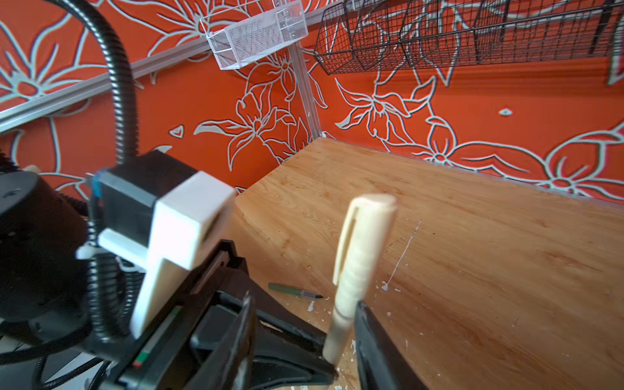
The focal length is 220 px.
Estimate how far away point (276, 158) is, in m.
0.899
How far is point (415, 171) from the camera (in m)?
0.605
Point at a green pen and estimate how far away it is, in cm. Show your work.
Pixel: (294, 289)
Opposite edges: (267, 284), (323, 298)
Size in the image = √((323 - 267)² + (298 - 284)²) = 58 px
Real size ≈ 12.2 cm
Depth = focal length · real size / size in the image = 220 · 12.2 / 58 = 46.3 cm
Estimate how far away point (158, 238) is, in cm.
8.8
